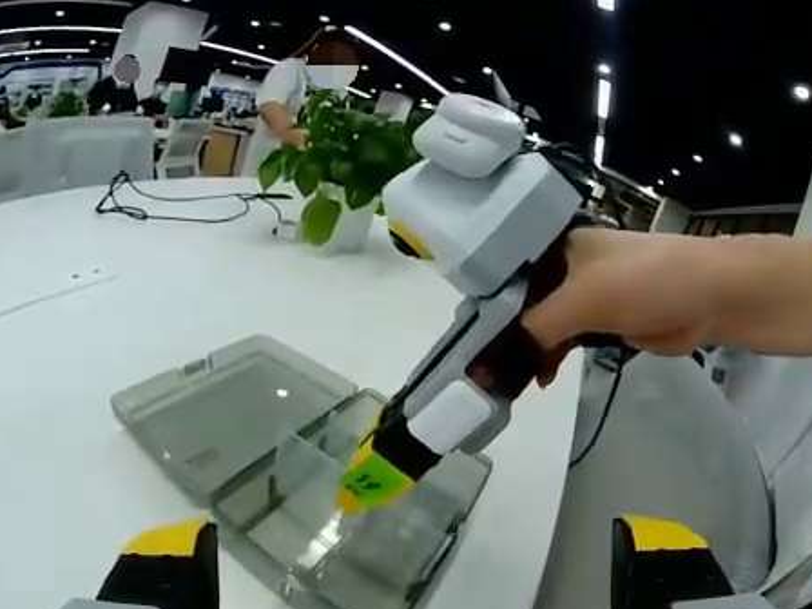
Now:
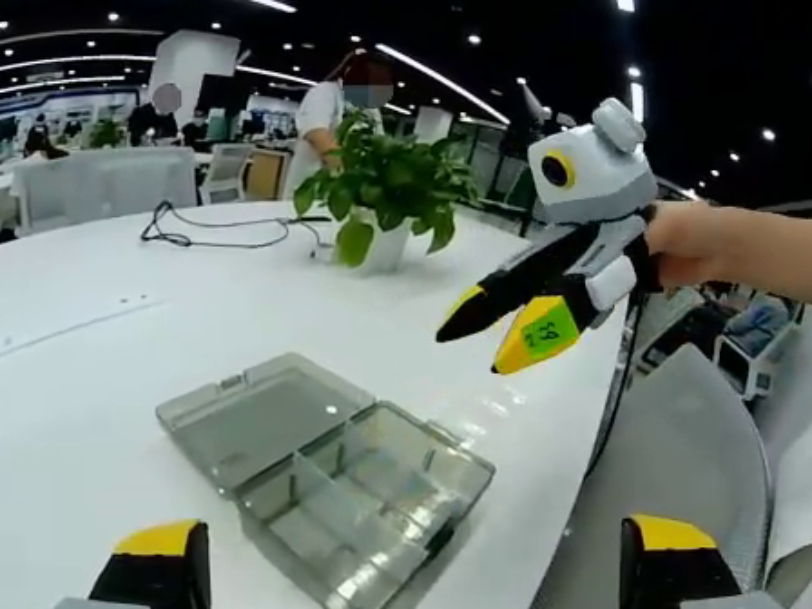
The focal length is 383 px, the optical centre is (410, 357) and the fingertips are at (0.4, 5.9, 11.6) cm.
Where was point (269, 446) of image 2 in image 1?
[241, 441]
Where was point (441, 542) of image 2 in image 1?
[449, 549]
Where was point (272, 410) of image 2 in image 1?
[240, 399]
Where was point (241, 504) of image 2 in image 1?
[217, 511]
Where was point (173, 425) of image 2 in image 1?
[130, 417]
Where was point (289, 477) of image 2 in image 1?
[268, 477]
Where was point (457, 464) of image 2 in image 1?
[452, 459]
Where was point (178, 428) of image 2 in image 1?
[136, 421]
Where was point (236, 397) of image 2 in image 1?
[200, 385]
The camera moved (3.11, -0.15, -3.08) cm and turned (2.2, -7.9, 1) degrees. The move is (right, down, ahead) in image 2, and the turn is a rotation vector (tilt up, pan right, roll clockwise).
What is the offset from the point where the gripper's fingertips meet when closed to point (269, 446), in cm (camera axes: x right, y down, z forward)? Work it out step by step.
In image 1: (241, 441)
Lens distortion: noticeable, but triangulation still works here
Corrected for the turn = (241, 441) rotated by (-2.2, 7.9, -1) degrees = (301, 454)
Shift in x = 301 − 269 = 32 px
Pixels from centre = 301 − 410 = -109 px
Depth = (focal length × move right − pixels from centre × move ahead) ÷ shift = (383 × 3.11 − (-109) × (-3.08)) ÷ 32 = (1191.13 − 335.72) ÷ 32 = 855.41 ÷ 32 = 26.7 cm
Right of the camera ≈ -10.6 cm
Down from the camera ≈ 6.7 cm
Offset = (right, down, depth) − fingertips = (-10.6, 6.7, 26.7) − (0.4, 5.9, 11.6) = (-11.0, 0.8, 15.1) cm
Is that point where the fingertips would close? no
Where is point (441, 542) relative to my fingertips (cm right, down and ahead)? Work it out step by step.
In image 1: (449, 549)
Lens distortion: noticeable, but triangulation still works here
Corrected for the turn = (449, 549) rotated by (-2.2, 7.9, -1) degrees = (509, 572)
Shift in x = 509 − 441 = 68 px
Pixels from centre = 509 − 410 = 99 px
Depth = (focal length × move right − pixels from centre × move ahead) ÷ shift = (383 × 3.11 − 99 × (-3.08)) ÷ 68 = (1191.13 − (-304.92)) ÷ 68 = 1496.05 ÷ 68 = 22.0 cm
Right of the camera ≈ 1.9 cm
Down from the camera ≈ 11.6 cm
Offset = (right, down, depth) − fingertips = (1.9, 11.6, 22.0) − (0.4, 5.9, 11.6) = (1.5, 5.7, 10.4) cm
Is that point where the fingertips would close? no
